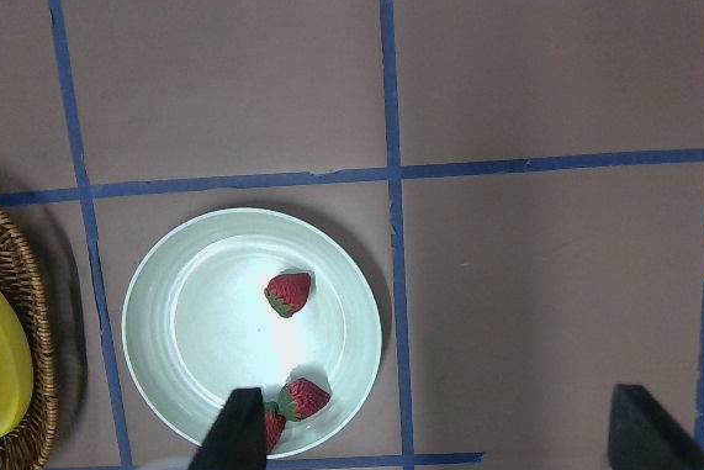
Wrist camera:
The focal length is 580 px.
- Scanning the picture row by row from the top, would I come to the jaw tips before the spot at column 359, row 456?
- Yes.
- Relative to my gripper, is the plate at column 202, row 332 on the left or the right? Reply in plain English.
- left
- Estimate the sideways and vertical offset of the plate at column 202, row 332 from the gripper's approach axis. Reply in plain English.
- Move the gripper 17.0 cm left and 7.9 cm down.
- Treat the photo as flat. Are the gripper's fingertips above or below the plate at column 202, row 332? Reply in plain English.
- The gripper's fingertips appear below the plate at column 202, row 332 in the photo.
